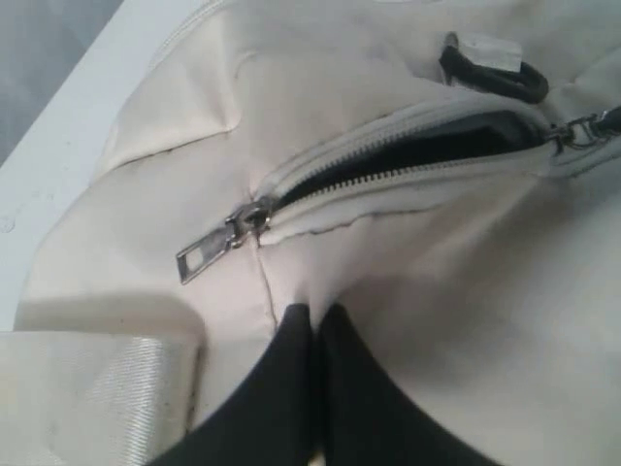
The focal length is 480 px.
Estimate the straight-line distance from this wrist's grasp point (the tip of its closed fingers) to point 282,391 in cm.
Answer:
4.2

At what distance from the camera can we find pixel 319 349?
0.096 m

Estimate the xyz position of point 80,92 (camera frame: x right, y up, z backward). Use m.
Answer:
(-0.167, 0.086, -0.351)

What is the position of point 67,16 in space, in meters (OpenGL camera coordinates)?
(-0.208, 0.167, -0.415)

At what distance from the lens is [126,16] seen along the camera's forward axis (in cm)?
37.4

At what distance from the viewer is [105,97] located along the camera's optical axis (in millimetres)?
338

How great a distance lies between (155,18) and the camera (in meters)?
0.355

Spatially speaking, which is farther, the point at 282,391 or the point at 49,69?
the point at 49,69

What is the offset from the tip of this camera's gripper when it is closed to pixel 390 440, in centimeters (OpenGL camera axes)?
(0.9, 0.1, 5.5)

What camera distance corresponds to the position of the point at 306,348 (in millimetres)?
93

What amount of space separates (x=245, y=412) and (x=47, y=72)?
0.436 metres

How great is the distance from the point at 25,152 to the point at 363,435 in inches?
14.01

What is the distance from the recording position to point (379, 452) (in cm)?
6.1

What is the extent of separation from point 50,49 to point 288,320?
0.412 meters

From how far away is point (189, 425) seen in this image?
0.155 metres

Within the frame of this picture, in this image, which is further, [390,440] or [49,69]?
[49,69]

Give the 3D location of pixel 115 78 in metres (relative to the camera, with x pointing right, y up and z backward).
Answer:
(-0.138, 0.095, -0.344)

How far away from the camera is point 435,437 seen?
65 mm

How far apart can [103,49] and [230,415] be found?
1.186 ft

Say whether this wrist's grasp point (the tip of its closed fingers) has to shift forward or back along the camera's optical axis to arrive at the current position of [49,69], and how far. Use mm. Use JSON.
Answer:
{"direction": "forward", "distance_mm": 300}

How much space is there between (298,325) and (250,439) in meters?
0.038

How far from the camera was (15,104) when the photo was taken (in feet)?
1.316

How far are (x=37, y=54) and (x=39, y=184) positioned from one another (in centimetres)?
14.8
